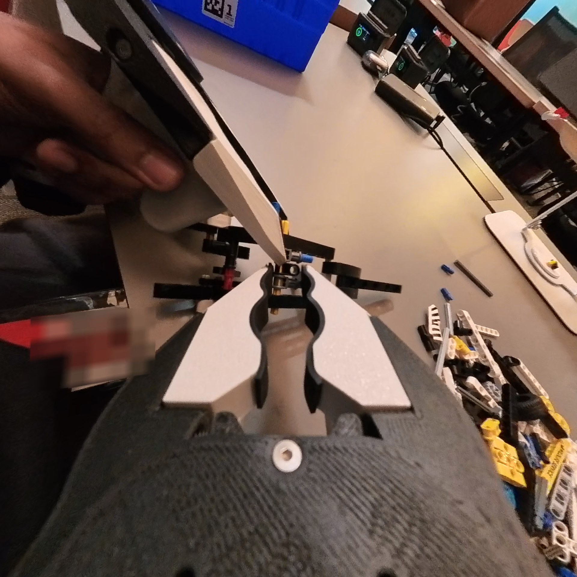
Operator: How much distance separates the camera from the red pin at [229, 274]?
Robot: 0.144 meters.
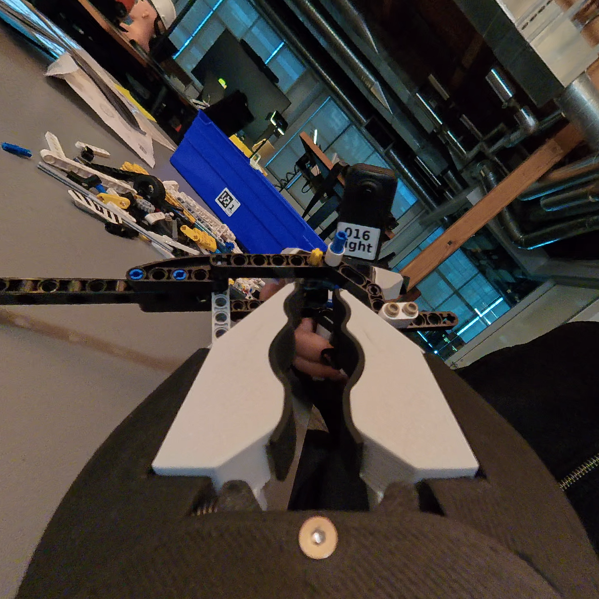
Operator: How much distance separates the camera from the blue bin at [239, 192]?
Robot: 0.566 meters.
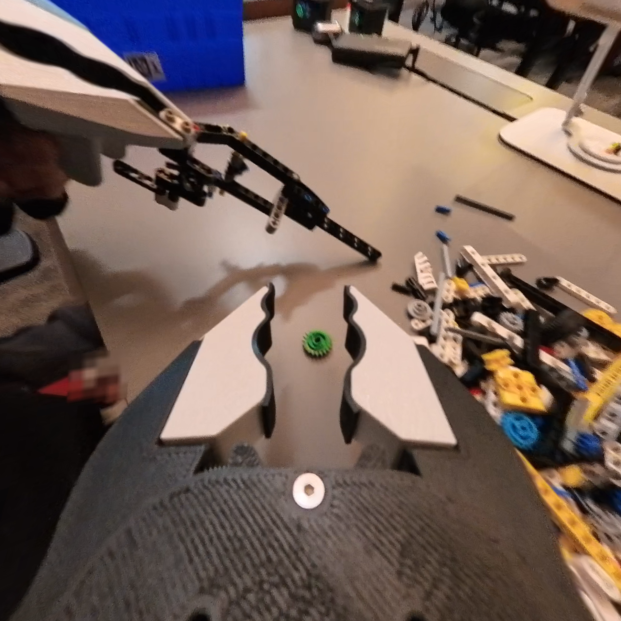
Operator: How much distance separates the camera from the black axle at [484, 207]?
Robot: 0.281 meters.
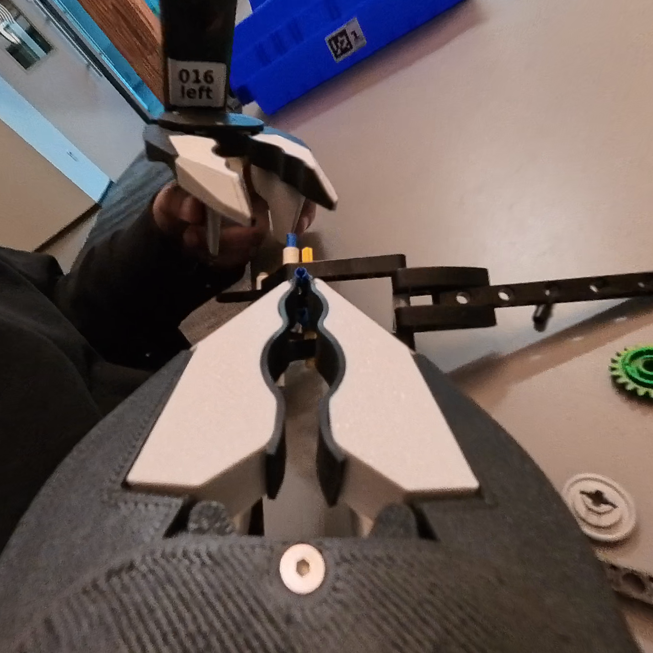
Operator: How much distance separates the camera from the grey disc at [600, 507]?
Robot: 0.120 meters.
